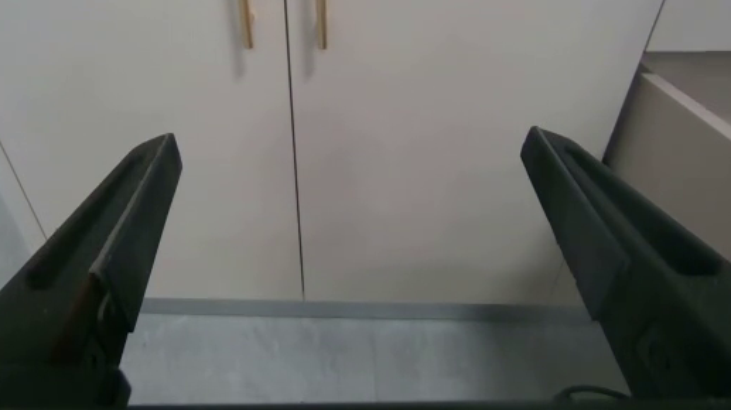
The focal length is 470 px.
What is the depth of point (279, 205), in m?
0.622
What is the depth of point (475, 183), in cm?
59.4
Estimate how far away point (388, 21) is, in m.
0.481
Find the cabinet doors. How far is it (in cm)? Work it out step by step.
Position in the image: (434, 91)
Edge pixels: (294, 105), (621, 105)
Apparent size = 621 - 294 = 327 px
Physical size ~ 37.3 cm
Depth = focal length * physical size / apparent size = 470 * 37.3 / 327 = 53.6 cm
